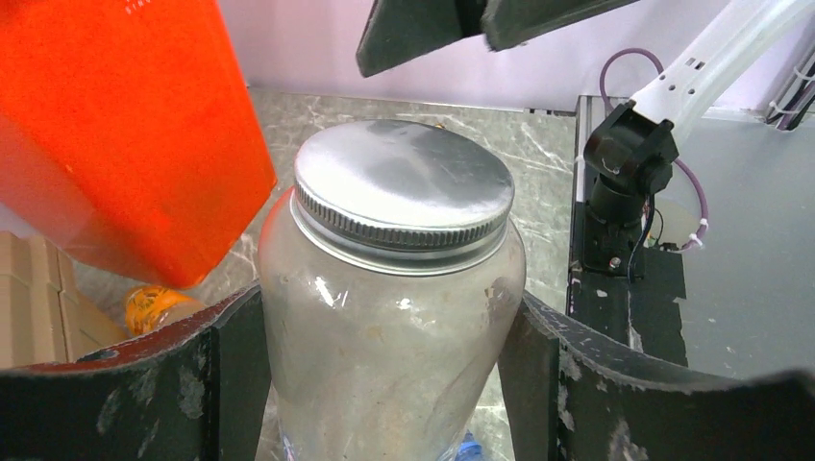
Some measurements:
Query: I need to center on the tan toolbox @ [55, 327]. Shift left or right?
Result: Left
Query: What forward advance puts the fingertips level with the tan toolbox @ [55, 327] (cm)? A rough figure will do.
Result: 5 centimeters
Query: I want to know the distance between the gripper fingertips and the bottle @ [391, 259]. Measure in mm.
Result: 67 millimeters
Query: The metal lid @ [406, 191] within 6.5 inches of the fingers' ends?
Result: Yes
